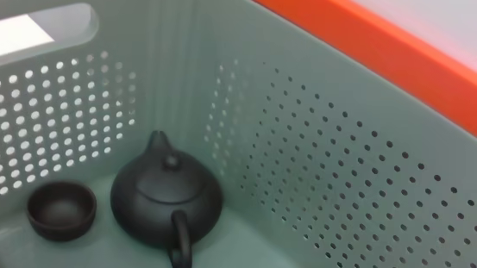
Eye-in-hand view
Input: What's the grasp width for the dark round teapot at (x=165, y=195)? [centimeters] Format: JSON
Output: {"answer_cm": 7.8}
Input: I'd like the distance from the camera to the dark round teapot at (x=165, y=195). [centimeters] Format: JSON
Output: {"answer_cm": 35.9}
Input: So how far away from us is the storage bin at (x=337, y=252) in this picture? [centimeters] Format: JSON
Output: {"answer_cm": 35.0}
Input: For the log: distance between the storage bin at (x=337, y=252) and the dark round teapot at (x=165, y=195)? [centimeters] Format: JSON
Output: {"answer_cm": 12.3}
